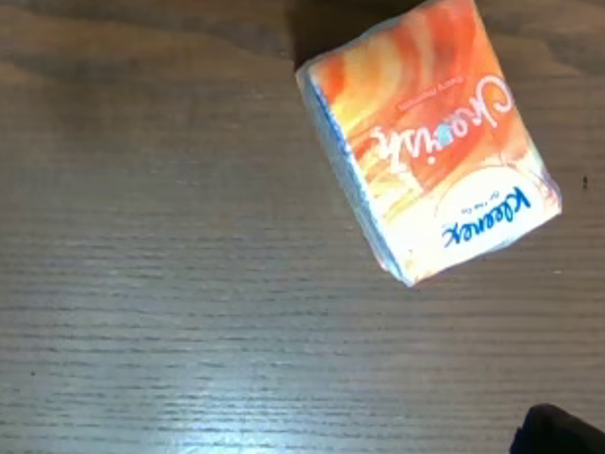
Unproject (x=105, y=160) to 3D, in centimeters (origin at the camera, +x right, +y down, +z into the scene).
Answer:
(-6.5, -2.2, 20.2)

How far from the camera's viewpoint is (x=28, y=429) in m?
0.212

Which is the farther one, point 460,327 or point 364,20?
point 460,327

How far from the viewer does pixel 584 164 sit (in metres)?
0.229

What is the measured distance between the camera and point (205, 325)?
0.710ft

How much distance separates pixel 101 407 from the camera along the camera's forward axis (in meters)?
0.215

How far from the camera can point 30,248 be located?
0.664 feet

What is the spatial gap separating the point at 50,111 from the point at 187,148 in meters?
0.046

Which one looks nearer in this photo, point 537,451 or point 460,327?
point 537,451

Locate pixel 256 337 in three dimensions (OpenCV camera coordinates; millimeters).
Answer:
(-17, 38, 220)

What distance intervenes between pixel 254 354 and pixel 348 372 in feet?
0.110

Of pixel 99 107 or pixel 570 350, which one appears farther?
pixel 570 350

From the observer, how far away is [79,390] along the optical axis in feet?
0.698

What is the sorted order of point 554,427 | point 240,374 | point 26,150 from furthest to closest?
point 240,374 > point 26,150 > point 554,427

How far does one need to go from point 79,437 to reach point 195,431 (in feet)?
0.133

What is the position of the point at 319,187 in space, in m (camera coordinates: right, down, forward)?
(0.005, -0.013, 0.215)

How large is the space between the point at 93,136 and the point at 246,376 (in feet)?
0.317

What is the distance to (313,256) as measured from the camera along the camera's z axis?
0.219 m

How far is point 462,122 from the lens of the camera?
0.615 ft

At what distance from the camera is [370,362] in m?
0.229

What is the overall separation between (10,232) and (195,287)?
0.064 m

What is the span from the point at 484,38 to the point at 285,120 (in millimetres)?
63

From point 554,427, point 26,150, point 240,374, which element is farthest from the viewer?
point 240,374
